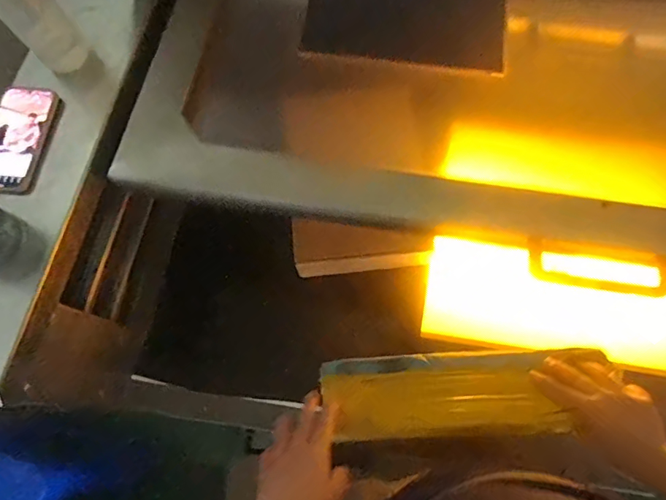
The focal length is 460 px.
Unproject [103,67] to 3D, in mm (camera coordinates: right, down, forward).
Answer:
(-379, -303, 803)

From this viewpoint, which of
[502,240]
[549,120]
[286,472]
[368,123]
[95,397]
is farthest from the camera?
[549,120]

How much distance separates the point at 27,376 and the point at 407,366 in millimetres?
510

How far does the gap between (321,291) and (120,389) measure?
41.4 centimetres

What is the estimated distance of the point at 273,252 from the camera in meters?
0.984

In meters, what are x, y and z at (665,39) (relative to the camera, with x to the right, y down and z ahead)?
(0.637, -0.402, 0.834)

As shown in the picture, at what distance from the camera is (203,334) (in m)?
0.974

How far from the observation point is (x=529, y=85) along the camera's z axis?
106.8 centimetres

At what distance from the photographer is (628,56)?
35.10 inches

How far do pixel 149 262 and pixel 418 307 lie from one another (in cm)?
52.8

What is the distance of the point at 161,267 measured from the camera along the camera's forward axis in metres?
0.925

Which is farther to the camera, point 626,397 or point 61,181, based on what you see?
point 61,181

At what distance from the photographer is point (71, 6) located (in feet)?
2.736

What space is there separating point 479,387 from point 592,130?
0.845 meters

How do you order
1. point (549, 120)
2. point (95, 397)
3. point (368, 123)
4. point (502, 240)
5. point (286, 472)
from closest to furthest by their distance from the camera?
1. point (286, 472)
2. point (502, 240)
3. point (95, 397)
4. point (368, 123)
5. point (549, 120)

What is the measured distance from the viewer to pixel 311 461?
51.7 centimetres

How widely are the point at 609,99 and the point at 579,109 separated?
7.0 centimetres

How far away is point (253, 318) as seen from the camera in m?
1.002

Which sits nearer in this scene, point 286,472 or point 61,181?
point 286,472

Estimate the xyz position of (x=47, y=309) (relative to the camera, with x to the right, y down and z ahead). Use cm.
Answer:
(-38.6, 8.1, 66.4)

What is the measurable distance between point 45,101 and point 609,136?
1.196 meters

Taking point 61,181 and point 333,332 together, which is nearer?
point 61,181

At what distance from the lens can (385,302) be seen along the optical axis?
95.3 cm
